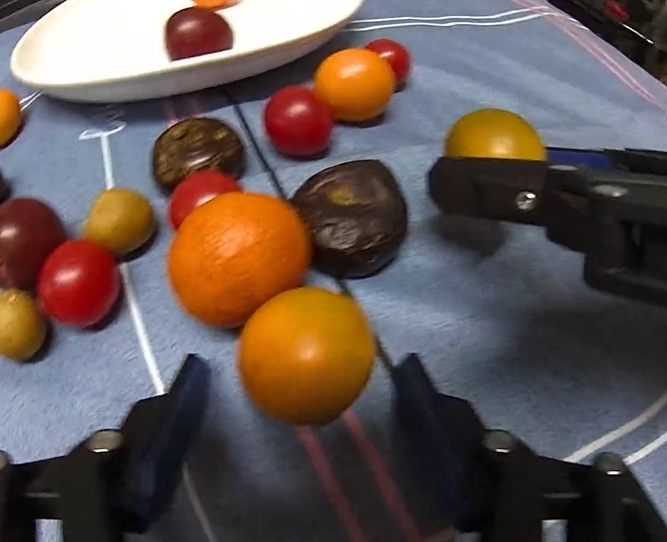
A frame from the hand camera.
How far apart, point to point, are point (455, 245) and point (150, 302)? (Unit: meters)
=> 0.117
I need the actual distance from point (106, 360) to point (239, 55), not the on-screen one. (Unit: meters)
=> 0.144
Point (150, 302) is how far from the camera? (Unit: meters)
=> 0.134
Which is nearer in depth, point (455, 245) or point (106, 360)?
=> point (106, 360)
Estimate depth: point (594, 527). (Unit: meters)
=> 0.052
